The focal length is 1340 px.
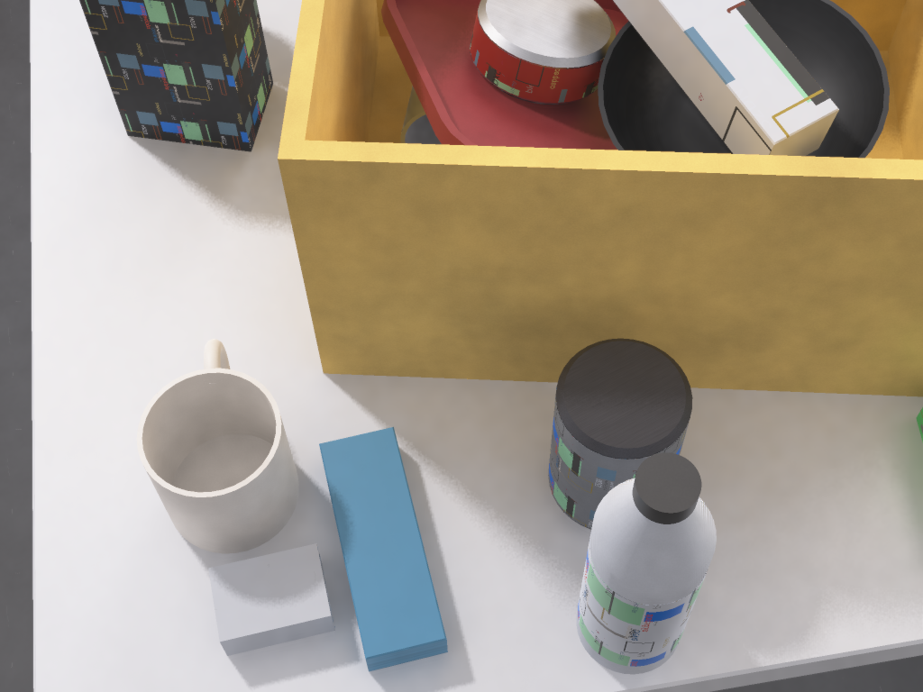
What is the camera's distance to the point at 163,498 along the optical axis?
29.79 inches

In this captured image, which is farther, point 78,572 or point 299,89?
point 78,572

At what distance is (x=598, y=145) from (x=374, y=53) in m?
0.246

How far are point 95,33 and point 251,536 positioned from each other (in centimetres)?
34.5

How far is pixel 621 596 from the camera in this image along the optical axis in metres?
0.661

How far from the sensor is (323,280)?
2.512 feet

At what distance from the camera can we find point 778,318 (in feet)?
2.541

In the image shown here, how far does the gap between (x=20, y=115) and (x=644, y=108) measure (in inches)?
62.81

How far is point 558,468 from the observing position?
77.1cm

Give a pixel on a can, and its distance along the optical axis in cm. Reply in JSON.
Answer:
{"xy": [542, 48], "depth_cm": 78.3}

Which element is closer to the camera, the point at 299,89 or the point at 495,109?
the point at 299,89

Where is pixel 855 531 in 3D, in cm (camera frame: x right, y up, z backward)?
(23.5, -11.0, -80.0)

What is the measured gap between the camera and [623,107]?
2.597 ft

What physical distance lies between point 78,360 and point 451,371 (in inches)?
9.52

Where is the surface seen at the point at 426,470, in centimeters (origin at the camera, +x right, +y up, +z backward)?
(-2.1, -7.7, -82.5)

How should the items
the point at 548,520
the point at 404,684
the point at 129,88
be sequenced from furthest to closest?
the point at 129,88 > the point at 548,520 > the point at 404,684

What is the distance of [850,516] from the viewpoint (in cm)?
80.5

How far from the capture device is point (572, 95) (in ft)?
2.627
